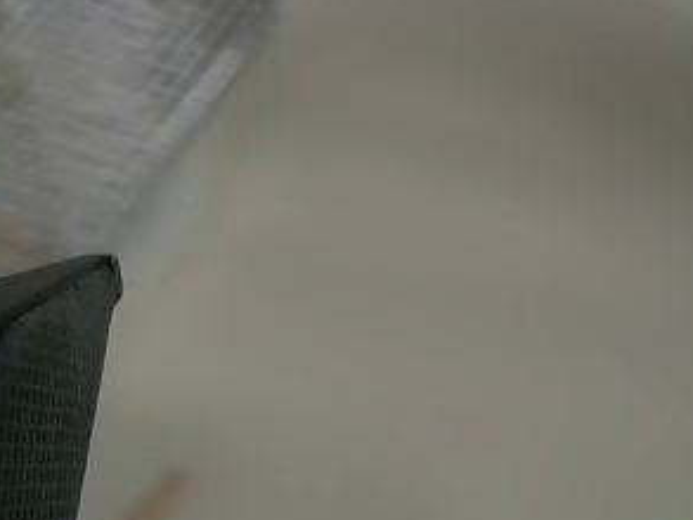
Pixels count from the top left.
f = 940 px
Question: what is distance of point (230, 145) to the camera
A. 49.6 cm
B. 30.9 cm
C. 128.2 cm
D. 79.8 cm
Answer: B. 30.9 cm

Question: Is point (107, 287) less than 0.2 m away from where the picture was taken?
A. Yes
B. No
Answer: A. Yes

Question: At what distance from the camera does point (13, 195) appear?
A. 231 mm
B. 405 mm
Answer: A. 231 mm

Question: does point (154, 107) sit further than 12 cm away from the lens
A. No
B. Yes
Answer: B. Yes

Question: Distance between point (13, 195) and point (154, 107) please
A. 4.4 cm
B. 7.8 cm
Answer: B. 7.8 cm

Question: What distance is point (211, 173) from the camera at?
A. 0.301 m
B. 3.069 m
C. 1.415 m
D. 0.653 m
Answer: A. 0.301 m

